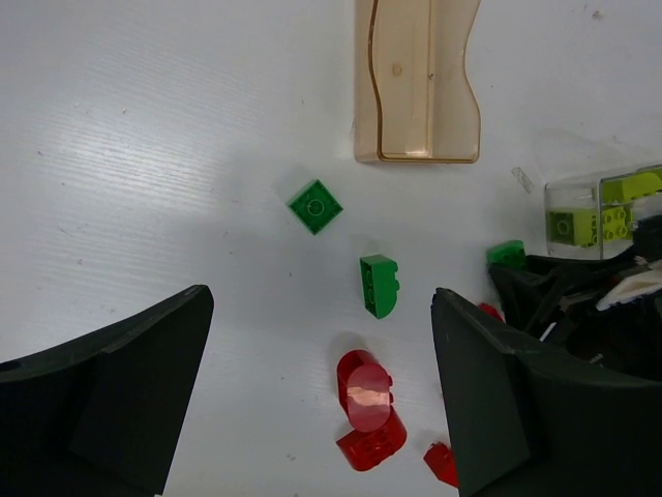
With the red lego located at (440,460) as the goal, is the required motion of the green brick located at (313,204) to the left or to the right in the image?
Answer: right
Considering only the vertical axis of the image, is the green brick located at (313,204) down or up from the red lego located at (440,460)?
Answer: up
